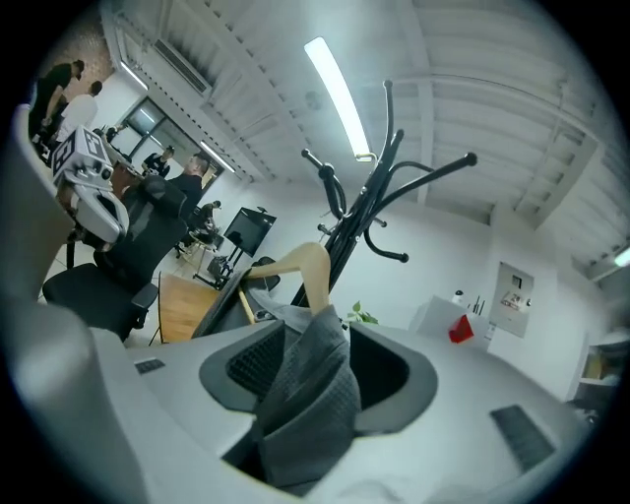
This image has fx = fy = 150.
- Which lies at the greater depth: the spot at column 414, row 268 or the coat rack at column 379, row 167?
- the spot at column 414, row 268
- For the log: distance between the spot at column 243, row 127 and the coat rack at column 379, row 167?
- 3.25 meters
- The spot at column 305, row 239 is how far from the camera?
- 2.16 meters
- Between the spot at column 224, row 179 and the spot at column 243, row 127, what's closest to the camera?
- the spot at column 243, row 127
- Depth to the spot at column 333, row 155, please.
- 1.94 meters
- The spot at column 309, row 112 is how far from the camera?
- 1.43 meters
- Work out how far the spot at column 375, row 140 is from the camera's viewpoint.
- 1.38 meters
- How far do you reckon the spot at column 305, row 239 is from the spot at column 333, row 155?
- 1.32 meters
